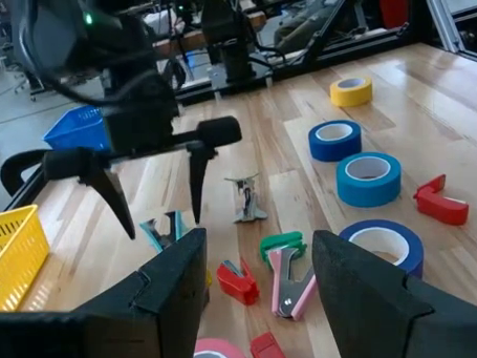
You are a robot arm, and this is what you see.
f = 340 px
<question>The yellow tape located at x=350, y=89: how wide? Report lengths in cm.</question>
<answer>6.1 cm</answer>
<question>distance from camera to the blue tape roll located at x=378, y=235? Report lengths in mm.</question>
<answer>267 mm</answer>
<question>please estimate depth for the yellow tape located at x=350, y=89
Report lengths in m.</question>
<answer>0.508 m</answer>
